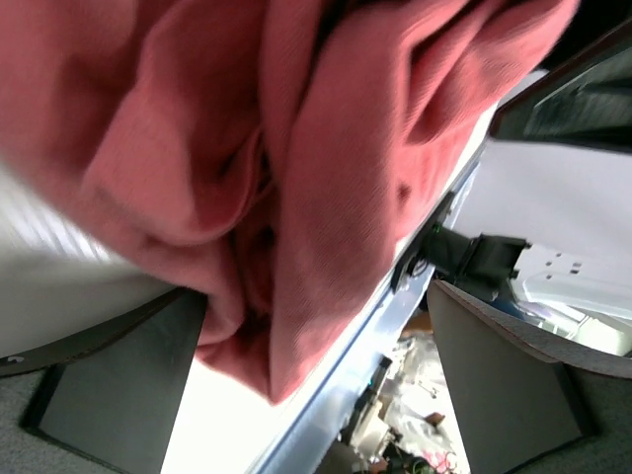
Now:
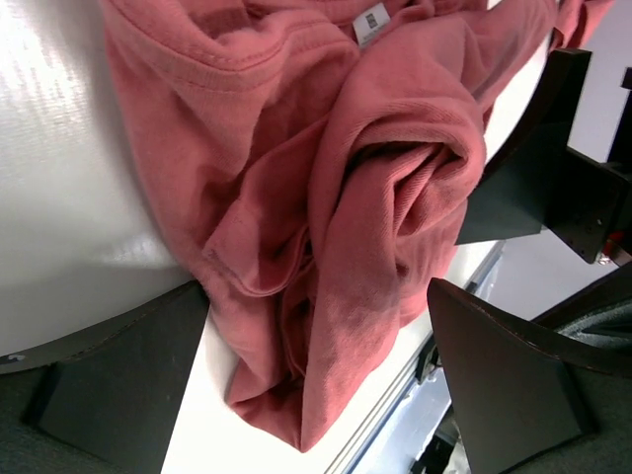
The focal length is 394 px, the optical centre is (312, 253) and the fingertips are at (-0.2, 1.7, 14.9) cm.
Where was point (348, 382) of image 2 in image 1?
[326, 337]
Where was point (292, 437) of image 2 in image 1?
[261, 386]
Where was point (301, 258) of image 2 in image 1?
[258, 176]
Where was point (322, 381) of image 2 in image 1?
[293, 339]
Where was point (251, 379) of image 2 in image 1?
[214, 321]
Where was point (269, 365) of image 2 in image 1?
[231, 309]
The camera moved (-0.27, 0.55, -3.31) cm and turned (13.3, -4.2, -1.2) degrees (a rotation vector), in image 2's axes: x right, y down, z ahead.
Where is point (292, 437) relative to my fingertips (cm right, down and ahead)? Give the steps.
Match in image 1: (261, 386)
Lens distortion: small
With the camera's turn undone = (261, 386) rotated by (-13.3, 4.2, 1.2) degrees = (282, 496)
Parallax in y = 496 − 437 = 59 px
Pixels from centre = 496 − 253 = 243 px
Depth = (focal length × move down − pixels from centre × move ahead) ÷ parallax = (394 × 0.55 − 243 × (-3.31)) ÷ 59 = (216.7 − (-804.33)) ÷ 59 = 1021.03 ÷ 59 = 17.3 cm
Right of the camera = (x − centre x) × depth ÷ focal length = (292 − 312) × 17.3 ÷ 394 = -0.9 cm
Down from the camera = (y − centre y) × depth ÷ focal length = (437 − 253) × 17.3 ÷ 394 = 8.1 cm
From the fingertips = (right, down, depth) − fingertips = (-0.9, 8.1, 17.3) − (-0.2, 1.7, 14.9) = (-0.7, 6.4, 2.4) cm
Between the fingers? no
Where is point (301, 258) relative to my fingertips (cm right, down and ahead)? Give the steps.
Match in image 1: (258, 176)
Lens distortion: small
With the camera's turn undone = (258, 176) rotated by (-13.3, 4.2, 1.2) degrees = (289, 268)
Parallax in x = 289 − 301 = -12 px
Pixels from centre = 289 − 312 = -23 px
Depth = (focal length × move right − pixels from centre × move ahead) ÷ parallax = (394 × (-0.27) − (-23) × (-3.31)) ÷ (-12) = (-106.38 − 76.13) ÷ (-12) = -182.51 ÷ (-12) = 15.2 cm
Right of the camera = (x − centre x) × depth ÷ focal length = (301 − 312) × 15.2 ÷ 394 = -0.4 cm
Down from the camera = (y − centre y) × depth ÷ focal length = (258 − 253) × 15.2 ÷ 394 = 0.2 cm
From the fingertips = (right, down, depth) − fingertips = (-0.4, 0.2, 15.2) − (-0.2, 1.7, 14.9) = (-0.2, -1.5, 0.3) cm
Between the fingers? maybe
